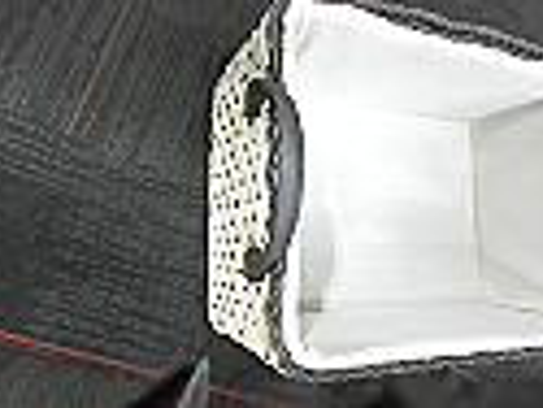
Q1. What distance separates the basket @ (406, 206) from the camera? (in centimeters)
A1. Around 50.8 cm.

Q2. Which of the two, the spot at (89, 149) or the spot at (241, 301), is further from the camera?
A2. The spot at (89, 149).

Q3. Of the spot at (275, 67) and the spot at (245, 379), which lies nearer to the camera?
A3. The spot at (275, 67).

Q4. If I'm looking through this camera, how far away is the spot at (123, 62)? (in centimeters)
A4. Around 41.1 cm.

